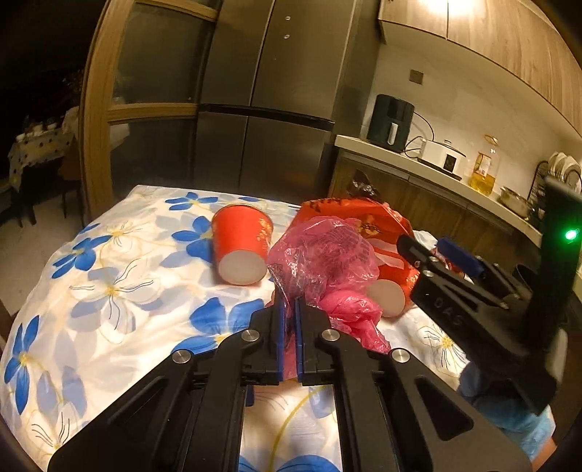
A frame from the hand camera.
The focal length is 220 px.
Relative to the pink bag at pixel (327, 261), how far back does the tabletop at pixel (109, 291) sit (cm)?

4.4 cm.

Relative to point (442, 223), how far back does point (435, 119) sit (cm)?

23.1 cm.

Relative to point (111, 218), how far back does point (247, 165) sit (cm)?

66.9 cm.

